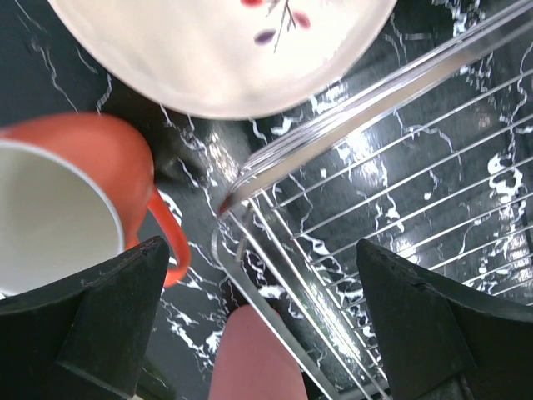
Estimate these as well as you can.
Question: If a wipe transition reveals the image starting from the left edge, is the gripper revealed before or after the orange mug at (x=78, y=191)?
Answer: after

Question: If a conveyor moved the orange mug at (x=78, y=191) sideways until it reached the gripper, would it carry the orange mug at (x=78, y=191) right or left in the camera image?
Answer: right

